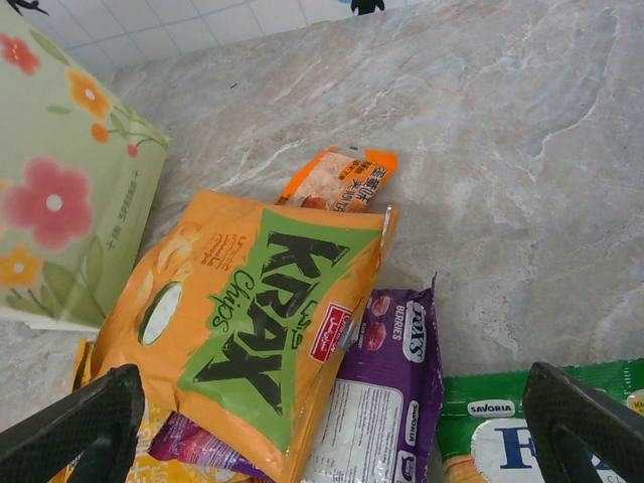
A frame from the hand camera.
### Shove the orange packet at (336, 181) toward the green packet at (486, 445): does it go left or right in this picture?
Right.

### Which half of the photo could be discarded by mistake without losing the green packet at (486, 445), right or left?
Left.

### Pick the item nearer the photo's left edge: the yellow packet at (146, 468) or the orange packet at (336, 181)?
The yellow packet.

### If the purple packet at (376, 430) were pushed straight away from the yellow packet at (146, 468), which way would it move from the camera's view, left or right?
Right.

